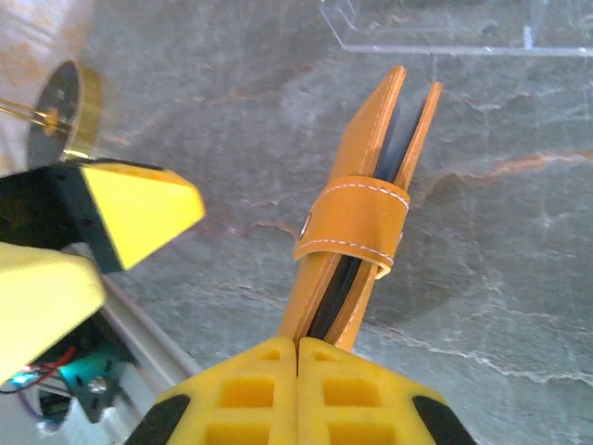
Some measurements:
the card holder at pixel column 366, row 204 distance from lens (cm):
9.5
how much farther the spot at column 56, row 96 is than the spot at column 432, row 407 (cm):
37.1
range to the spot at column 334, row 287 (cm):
9.6
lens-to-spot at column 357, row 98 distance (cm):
20.5
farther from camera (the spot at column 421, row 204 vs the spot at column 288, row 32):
spot at column 288, row 32
